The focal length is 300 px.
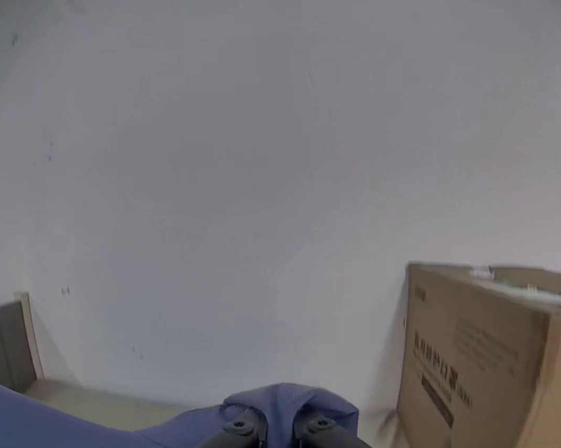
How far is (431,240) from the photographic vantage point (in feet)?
2.82

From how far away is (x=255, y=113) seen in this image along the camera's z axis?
928 millimetres

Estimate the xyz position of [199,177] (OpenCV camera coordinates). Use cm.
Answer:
(-25.7, -15.2, 93.9)

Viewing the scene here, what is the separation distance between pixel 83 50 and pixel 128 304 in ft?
3.70

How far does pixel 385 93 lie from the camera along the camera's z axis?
0.89 metres

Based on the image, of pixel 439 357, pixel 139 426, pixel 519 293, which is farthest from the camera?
pixel 139 426

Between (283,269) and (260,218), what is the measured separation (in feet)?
0.56

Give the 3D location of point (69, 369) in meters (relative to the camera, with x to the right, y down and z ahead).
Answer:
(-0.921, 0.580, 0.967)

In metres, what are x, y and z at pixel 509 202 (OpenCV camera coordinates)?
(0.773, -0.109, 0.832)

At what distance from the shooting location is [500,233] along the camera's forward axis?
83.4cm

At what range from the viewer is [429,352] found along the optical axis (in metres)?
0.64

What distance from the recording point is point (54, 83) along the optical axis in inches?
40.50

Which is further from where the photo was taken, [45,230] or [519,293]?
[45,230]

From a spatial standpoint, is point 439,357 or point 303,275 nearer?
point 439,357

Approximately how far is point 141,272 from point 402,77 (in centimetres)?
109.5

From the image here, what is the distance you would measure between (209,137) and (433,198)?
0.73 m

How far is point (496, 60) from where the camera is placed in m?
0.84

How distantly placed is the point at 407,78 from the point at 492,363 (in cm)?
88.1

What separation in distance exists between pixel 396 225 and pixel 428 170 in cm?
21.1

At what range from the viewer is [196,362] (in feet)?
3.00

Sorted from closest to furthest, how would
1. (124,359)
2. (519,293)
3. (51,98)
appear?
(519,293)
(124,359)
(51,98)

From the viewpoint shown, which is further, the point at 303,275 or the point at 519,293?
the point at 303,275

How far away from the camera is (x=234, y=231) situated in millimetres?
922
